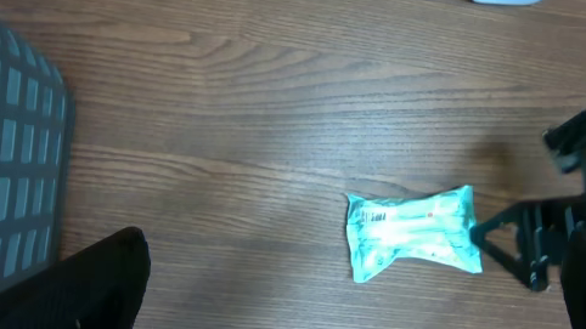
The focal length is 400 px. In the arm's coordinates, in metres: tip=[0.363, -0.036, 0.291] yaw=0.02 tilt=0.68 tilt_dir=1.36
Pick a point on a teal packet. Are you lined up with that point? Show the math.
Teal packet: at (400, 227)
Spot straight below the gripper: (290, 206)
Gap right in the image ≈ 0.110 m
Gap up in the image ≈ -0.020 m
Image right, in the arm's axes = (cos(yaw), sin(yaw)) = (cos(0.02), sin(0.02)) = (1.000, 0.020)
Image up, in the arm's axes = (-sin(yaw), cos(yaw)) = (-0.020, 1.000)
Move = gap right × image right + gap up × image up = 0.110 × (1.000, 0.020) + (-0.020) × (-0.020, 1.000) = (0.110, -0.018) m
Target = tip + move = (0.363, -0.036) + (0.110, -0.018) = (0.473, -0.054) m
Distance to move = √(0.110² + (-0.018)²) = 0.111 m
Lined up (within 0.02 m)? 0.111 ≥ 0.02, so no
